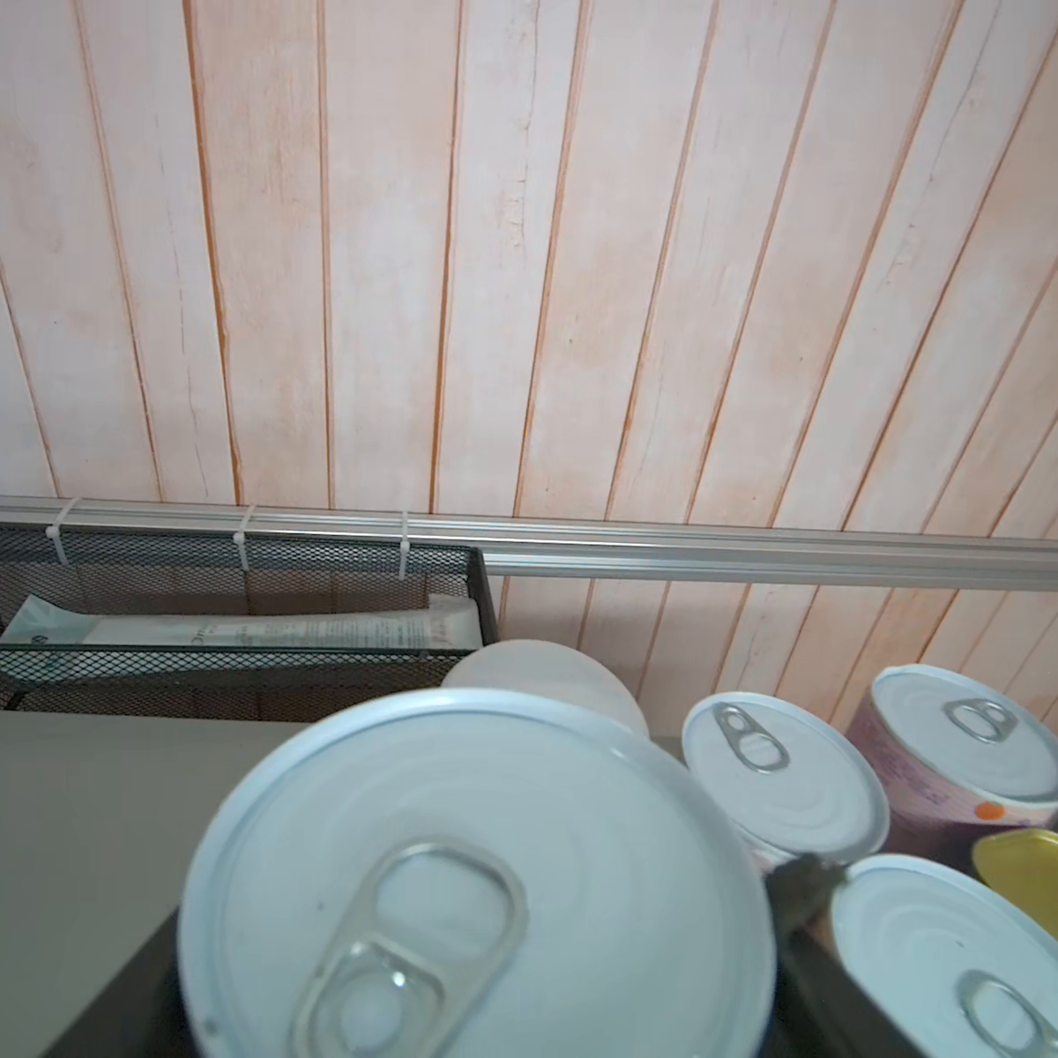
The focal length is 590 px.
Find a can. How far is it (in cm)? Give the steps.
Location: (502, 916)
Edges: (188, 872), (756, 872)
Apparent span = 756 - 188 = 568 px
Real span ≈ 7.5 cm
Depth = focal length * real span / apparent span = 590 * 7.5 / 568 = 7.8 cm
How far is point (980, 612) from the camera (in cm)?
55.6
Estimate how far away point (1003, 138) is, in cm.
36.8
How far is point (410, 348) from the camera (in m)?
0.394
